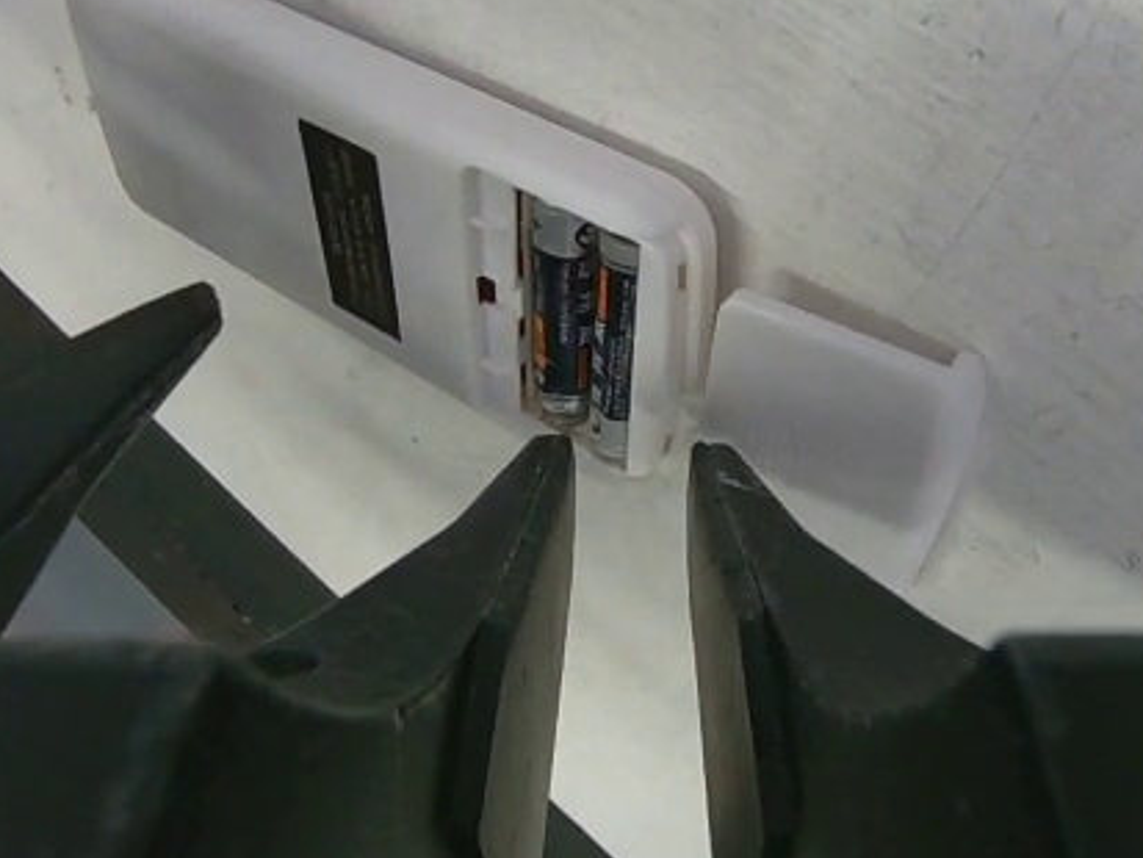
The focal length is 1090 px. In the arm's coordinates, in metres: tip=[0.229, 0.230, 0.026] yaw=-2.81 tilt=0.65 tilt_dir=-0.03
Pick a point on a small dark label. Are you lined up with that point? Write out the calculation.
Small dark label: pixel (341, 172)
Going straight down, the gripper lands at: (681, 411)
Gap right in the picture ≈ -0.059 m
Gap up in the picture ≈ 0.023 m
Picture right, in the arm's axes = (cos(yaw), sin(yaw)) = (cos(-2.81), sin(-2.81)) = (-0.946, -0.326)
Picture up, in the arm's axes = (-sin(yaw), cos(yaw)) = (0.326, -0.946)
Move = gap right × picture right + gap up × picture up = -0.059 × (-0.946, -0.326) + 0.023 × (0.326, -0.946) = (0.063, -0.003) m
Target = tip + move = (0.229, 0.230) + (0.063, -0.003) = (0.292, 0.227) m
Distance to move = √(0.063² + (-0.003)²) = 0.063 m
Lined up (within 0.02 m)? 0.063 ≥ 0.02, so no
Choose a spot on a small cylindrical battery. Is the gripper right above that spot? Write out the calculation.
Small cylindrical battery: pixel (618, 256)
Going straight down, the gripper lands at: (681, 411)
Gap right in the picture ≈ -0.010 m
Gap up in the picture ≈ 0.024 m
Picture right, in the arm's axes = (cos(yaw), sin(yaw)) = (cos(-2.81), sin(-2.81)) = (-0.946, -0.326)
Picture up, in the arm's axes = (-sin(yaw), cos(yaw)) = (0.326, -0.946)
Move = gap right × picture right + gap up × picture up = -0.010 × (-0.946, -0.326) + 0.024 × (0.326, -0.946) = (0.017, -0.019) m
Target = tip + move = (0.229, 0.230) + (0.017, -0.019) = (0.246, 0.211) m
Distance to move = √(0.017² + (-0.019)²) = 0.025 m
Lined up (within 0.02 m)? 0.025 ≥ 0.02, so no
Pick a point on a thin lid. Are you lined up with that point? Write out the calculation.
Thin lid: pixel (859, 430)
Going straight down, the gripper lands at: (681, 411)
Gap right in the picture ≈ 0.026 m
Gap up in the picture ≈ 0.007 m
Picture right, in the arm's axes = (cos(yaw), sin(yaw)) = (cos(-2.81), sin(-2.81)) = (-0.946, -0.326)
Picture up, in the arm's axes = (-sin(yaw), cos(yaw)) = (0.326, -0.946)
Move = gap right × picture right + gap up × picture up = 0.026 × (-0.946, -0.326) + 0.007 × (0.326, -0.946) = (-0.022, -0.015) m
Target = tip + move = (0.229, 0.230) + (-0.022, -0.015) = (0.207, 0.215) m
Distance to move = √((-0.022)² + (-0.015)²) = 0.027 m
Lined up (within 0.02 m)? 0.027 ≥ 0.02, so no
